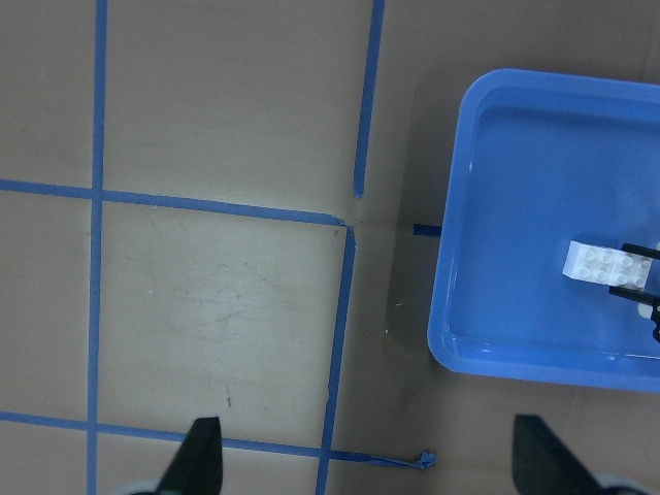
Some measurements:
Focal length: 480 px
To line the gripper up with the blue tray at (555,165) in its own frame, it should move 18.8 cm to the right and 10.4 cm up.
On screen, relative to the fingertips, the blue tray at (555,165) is higher.
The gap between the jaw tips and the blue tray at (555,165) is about 35.4 cm.
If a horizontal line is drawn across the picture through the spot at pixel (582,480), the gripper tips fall above it.
